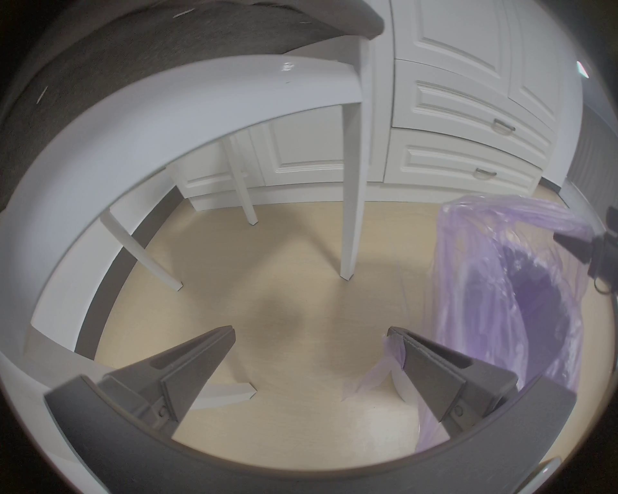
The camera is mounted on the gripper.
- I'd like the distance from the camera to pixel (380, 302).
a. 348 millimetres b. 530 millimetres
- a. 348 millimetres
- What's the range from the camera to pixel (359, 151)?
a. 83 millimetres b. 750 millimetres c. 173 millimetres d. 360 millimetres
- c. 173 millimetres
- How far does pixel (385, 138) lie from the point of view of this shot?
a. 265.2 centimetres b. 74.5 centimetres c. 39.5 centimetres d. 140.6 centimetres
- c. 39.5 centimetres
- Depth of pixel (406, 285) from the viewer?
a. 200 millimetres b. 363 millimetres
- b. 363 millimetres
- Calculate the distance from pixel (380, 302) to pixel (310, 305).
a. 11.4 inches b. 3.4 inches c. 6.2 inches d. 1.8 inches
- c. 6.2 inches
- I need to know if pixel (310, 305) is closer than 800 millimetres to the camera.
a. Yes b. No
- a. Yes
